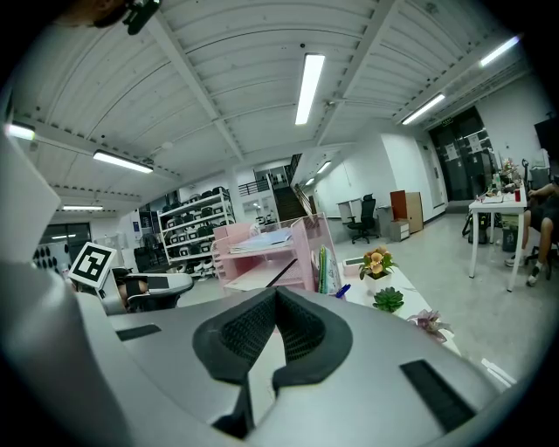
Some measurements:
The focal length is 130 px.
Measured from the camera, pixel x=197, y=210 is 3.26 meters away.
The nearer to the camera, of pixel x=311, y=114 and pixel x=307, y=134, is pixel x=311, y=114.
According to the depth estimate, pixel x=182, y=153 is 2.32 meters from the camera.
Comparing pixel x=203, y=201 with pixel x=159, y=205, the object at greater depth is pixel x=159, y=205.
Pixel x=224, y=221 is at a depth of 2.98 meters.
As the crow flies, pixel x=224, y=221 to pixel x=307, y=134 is 2.94 meters.
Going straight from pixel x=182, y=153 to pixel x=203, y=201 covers 1.20 meters.
